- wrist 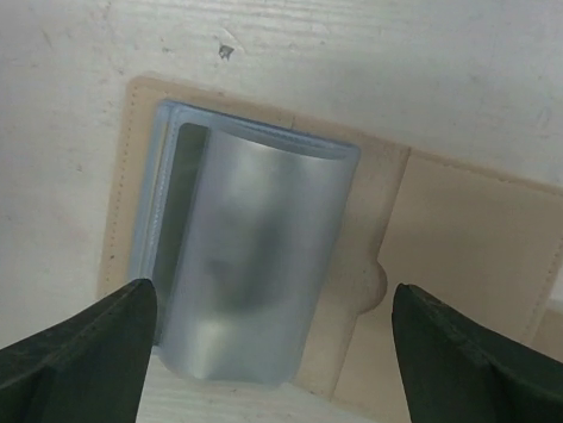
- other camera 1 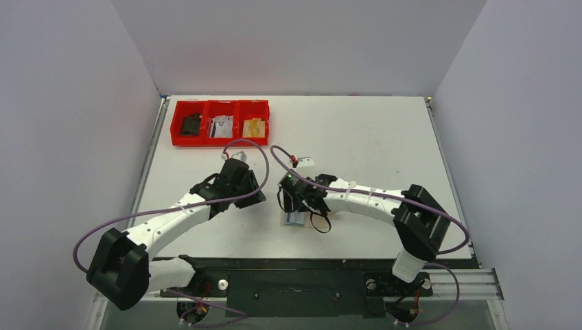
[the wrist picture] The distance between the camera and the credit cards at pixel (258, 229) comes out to 19.0 centimetres.
